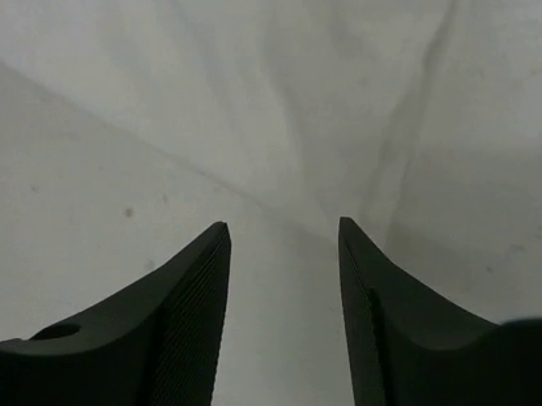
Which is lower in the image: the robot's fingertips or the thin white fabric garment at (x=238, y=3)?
The robot's fingertips.
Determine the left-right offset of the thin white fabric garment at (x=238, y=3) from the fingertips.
Left 18 mm.
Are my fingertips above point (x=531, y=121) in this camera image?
No.
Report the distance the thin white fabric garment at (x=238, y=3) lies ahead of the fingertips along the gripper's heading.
95 mm.
